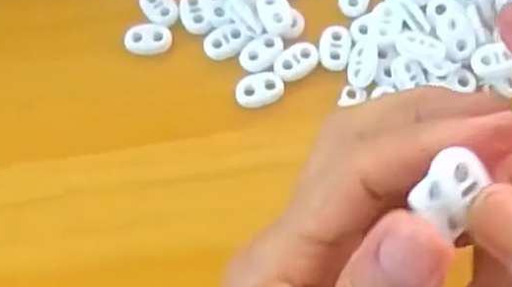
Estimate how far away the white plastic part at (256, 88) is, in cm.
32.6
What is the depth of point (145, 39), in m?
0.336
